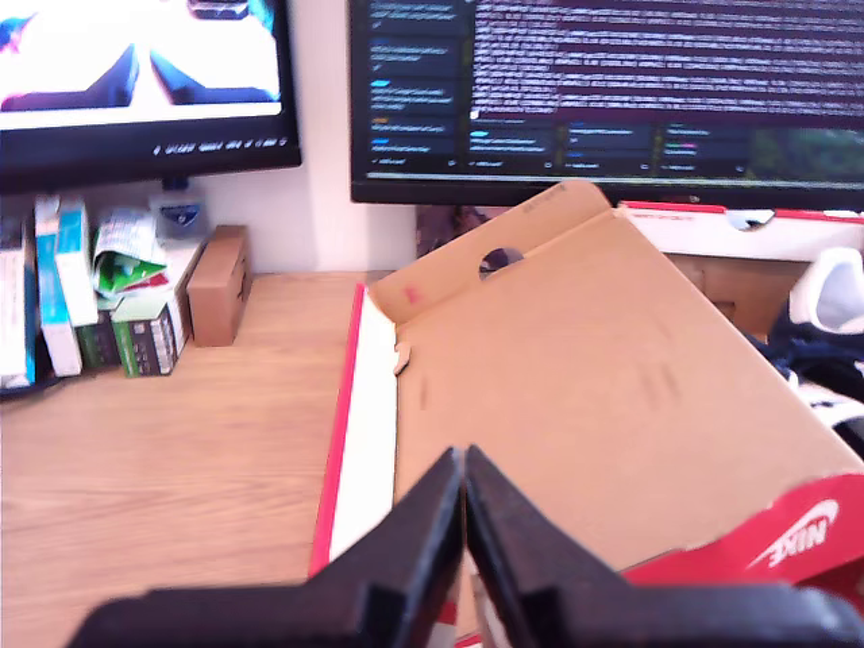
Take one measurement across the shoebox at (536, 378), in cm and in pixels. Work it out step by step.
Physical size ≈ 24.0 cm
Opposite edges: (344, 373), (786, 385)
Size in the image = √((786 - 344)² + (385 - 373)²) = 442 px
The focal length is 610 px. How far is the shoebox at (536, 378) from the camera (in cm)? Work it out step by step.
Depth = focal length · physical size / size in the image = 610 · 24.0 / 442 = 33.1 cm
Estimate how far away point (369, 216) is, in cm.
62.6
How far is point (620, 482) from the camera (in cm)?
26.8
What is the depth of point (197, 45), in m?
0.479
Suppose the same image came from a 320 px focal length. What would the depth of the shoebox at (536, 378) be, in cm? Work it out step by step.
Depth = focal length · physical size / size in the image = 320 · 24.0 / 442 = 17.4 cm
